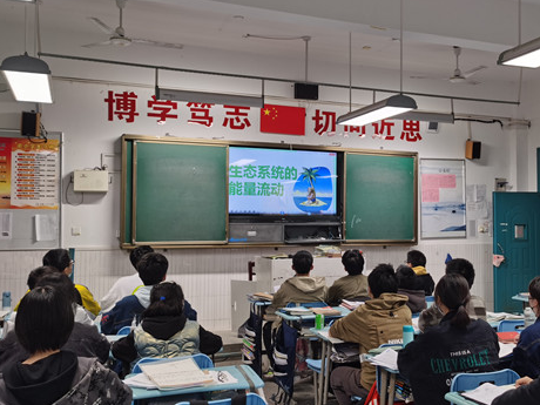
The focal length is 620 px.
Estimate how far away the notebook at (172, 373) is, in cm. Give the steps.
Endpoints: (150, 381), (208, 373)
Physical span ≈ 29.5 cm
Span in the image = √((208 − 150)² + (381 − 373)²) = 59 px
Depth = focal length × physical span ÷ span in the image = 620 × 29.5 ÷ 59 = 310.0 cm
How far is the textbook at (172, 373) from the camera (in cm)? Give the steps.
Endpoints: (150, 381), (208, 373)
Physical span ≈ 29.5 cm
Span in the image = √((208 − 150)² + (381 − 373)²) = 59 px
Depth = focal length × physical span ÷ span in the image = 620 × 29.5 ÷ 59 = 310.0 cm
